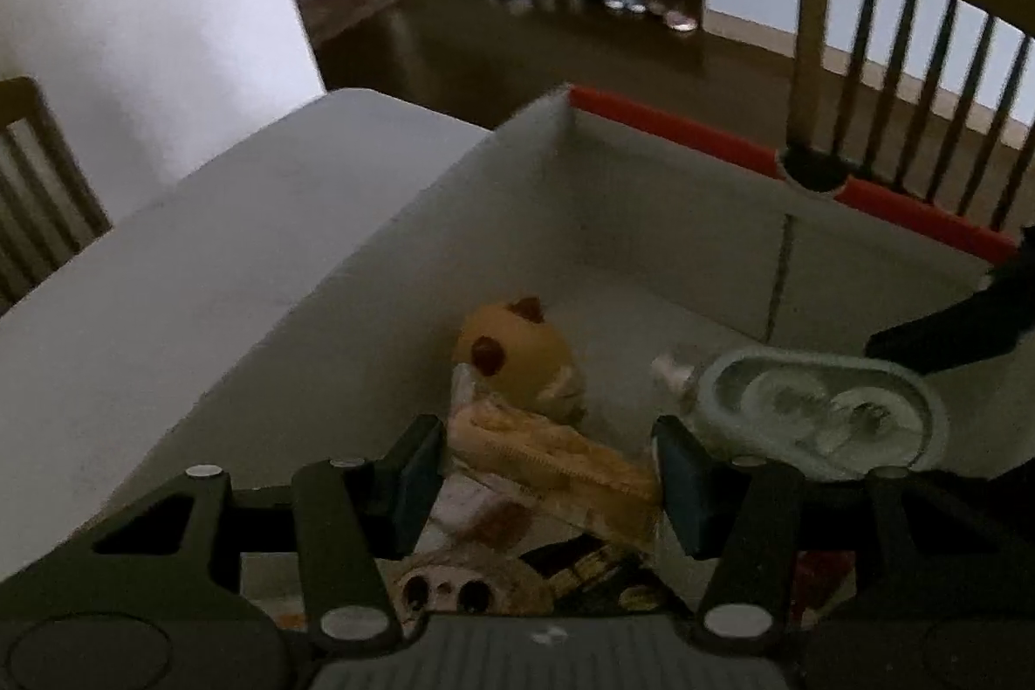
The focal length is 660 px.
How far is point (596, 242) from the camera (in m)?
0.315
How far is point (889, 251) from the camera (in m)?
0.210
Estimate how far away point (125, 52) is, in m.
0.909
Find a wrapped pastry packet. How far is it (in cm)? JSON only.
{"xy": [555, 461], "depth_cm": 14.2}
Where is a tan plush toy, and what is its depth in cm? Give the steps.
Position in the image: (524, 361)
Edges: (471, 313), (584, 397)
Span in the image = √((584 − 471)² + (397 − 313)²) = 141 px
Actual span ≈ 5.1 cm
Depth = focal length × actual span ÷ span in the image = 660 × 5.1 ÷ 141 = 23.9 cm
